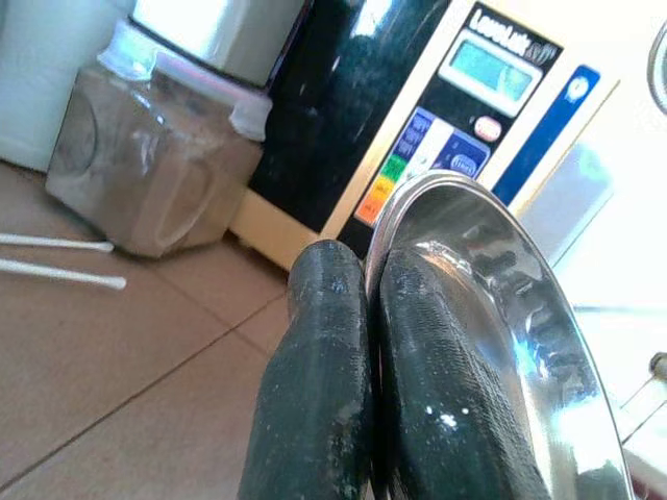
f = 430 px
Q: distance between pixel (453, 260) and pixel (551, 459)? (in cm)
Answer:
9.3 centimeters
Depth of pixel (616, 469) from the viewer? (in cm)
Answer:
16.3 centimeters
Find the depth of pixel (288, 339). (in cm)
Answer:
6.7 centimeters
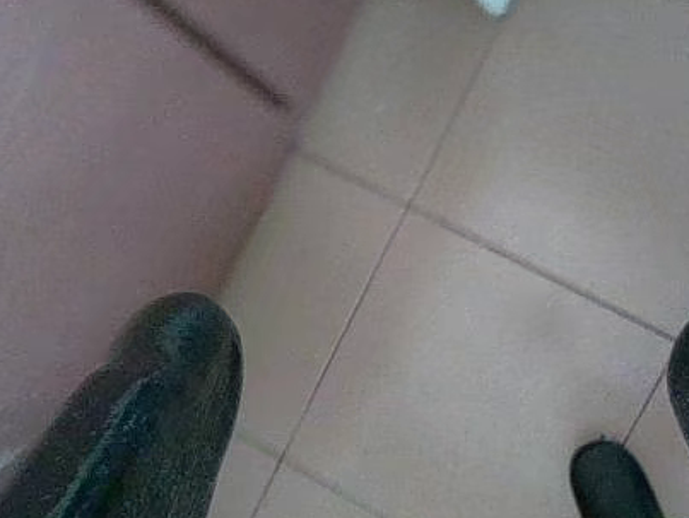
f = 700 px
Q: distance between pixel (94, 400) and pixel (170, 429)? (in cm)
Answer:
0.8 centimeters
Depth of pixel (573, 334) from the viewer? (in cm)
Answer:
65.7 centimeters
Find the depth of pixel (508, 482). (in cm)
Answer:
66.8 centimeters
